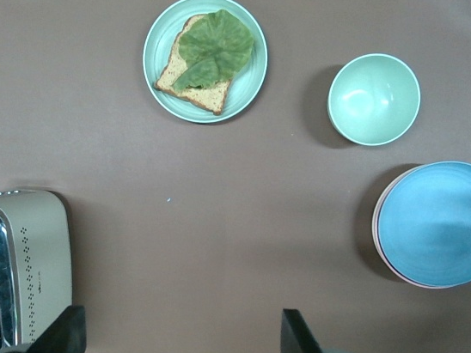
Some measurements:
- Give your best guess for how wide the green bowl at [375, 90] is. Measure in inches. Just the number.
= 5.2
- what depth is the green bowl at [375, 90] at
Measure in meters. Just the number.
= 0.530
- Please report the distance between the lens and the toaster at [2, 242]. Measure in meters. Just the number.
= 0.415
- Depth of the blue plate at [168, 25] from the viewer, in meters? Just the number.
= 0.543
